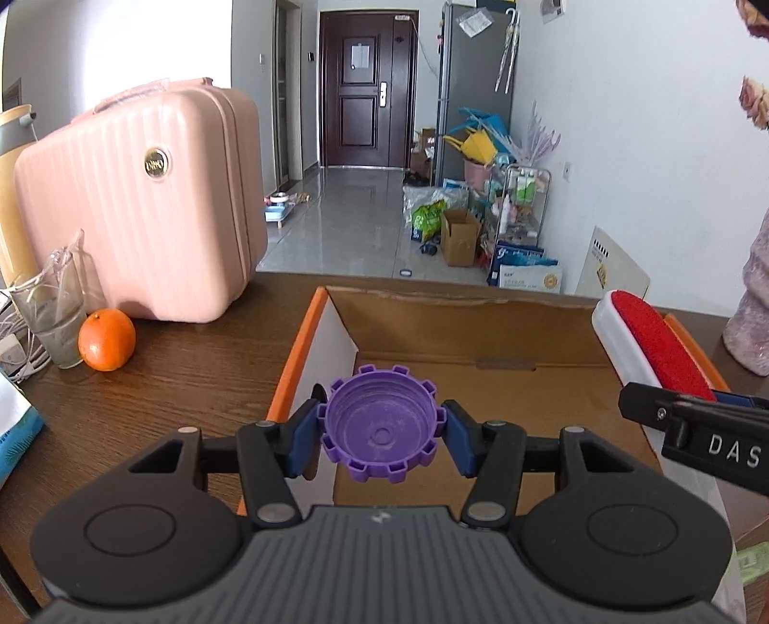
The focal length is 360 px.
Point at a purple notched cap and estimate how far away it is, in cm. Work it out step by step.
Pixel: (382, 430)
Edge pixels: (323, 421), (442, 427)
Span in pixels = √((442 - 323)² + (427 - 421)²) = 119 px
True span ≈ 4.6 cm
Depth = focal length · true span / span in pixels = 360 · 4.6 / 119 = 13.9 cm
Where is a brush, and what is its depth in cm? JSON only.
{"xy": [644, 341], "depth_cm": 15.5}
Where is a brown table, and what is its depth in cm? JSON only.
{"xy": [192, 375], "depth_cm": 28.6}
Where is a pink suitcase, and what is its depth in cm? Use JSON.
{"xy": [144, 207], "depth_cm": 25.3}
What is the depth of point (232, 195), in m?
0.296
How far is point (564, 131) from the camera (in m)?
1.427
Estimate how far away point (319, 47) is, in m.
3.379
